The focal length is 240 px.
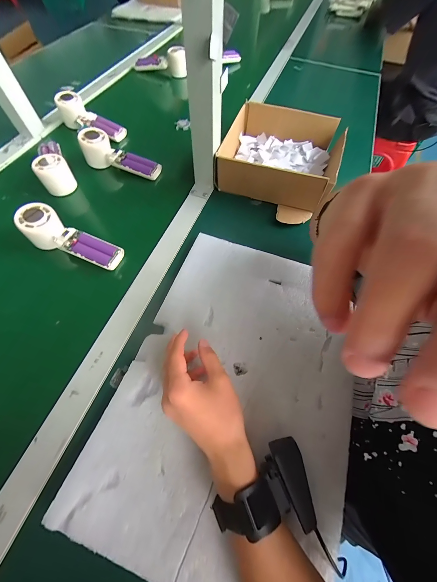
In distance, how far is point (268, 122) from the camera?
0.528 m

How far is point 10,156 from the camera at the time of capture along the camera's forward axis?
0.522 m

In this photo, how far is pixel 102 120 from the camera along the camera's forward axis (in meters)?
0.558

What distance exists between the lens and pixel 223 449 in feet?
0.732

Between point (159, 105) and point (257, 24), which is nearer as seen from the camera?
point (159, 105)

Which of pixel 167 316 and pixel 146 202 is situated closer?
pixel 167 316

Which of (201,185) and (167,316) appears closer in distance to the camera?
(167,316)

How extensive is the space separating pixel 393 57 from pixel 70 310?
1766 millimetres

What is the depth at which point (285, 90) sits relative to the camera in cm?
87.9

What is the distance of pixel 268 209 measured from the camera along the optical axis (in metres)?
0.465

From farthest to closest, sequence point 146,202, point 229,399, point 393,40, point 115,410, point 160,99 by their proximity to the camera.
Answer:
point 393,40 → point 160,99 → point 146,202 → point 115,410 → point 229,399

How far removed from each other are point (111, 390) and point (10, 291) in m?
0.278

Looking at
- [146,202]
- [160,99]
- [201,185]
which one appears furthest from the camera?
[160,99]

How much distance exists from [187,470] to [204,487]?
0.078 feet

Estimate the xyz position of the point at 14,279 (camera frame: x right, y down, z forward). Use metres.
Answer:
(-0.358, -0.021, 0.414)

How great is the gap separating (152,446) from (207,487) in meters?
0.074

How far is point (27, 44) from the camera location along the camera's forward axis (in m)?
1.140

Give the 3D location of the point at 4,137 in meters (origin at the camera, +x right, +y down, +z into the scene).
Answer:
(-0.580, -0.416, 0.642)

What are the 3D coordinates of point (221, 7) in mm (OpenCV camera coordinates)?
(4, -333, 278)

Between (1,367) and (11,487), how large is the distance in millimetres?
182

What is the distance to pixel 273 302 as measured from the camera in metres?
0.356

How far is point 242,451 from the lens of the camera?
0.740ft

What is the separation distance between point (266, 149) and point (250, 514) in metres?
0.592
